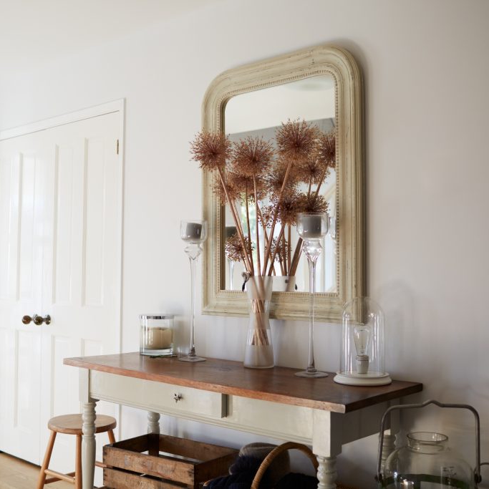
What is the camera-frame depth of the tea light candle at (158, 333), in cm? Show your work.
Edges: (156, 314), (156, 356)
Actual span across the view ≈ 18.9 cm
Span in the image = 356 - 314 = 42 px
Focal length ≈ 640 px
Depth = focal length × actual span / span in the image = 640 × 18.9 / 42 = 288.0 cm
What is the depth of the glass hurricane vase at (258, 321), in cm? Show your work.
Edges: (259, 276), (258, 368)
Actual span across the view ≈ 36.6 cm
Span in the image = √((259 - 258)² + (368 - 276)²) = 92 px
Depth = focal length × actual span / span in the image = 640 × 36.6 / 92 = 254.6 cm
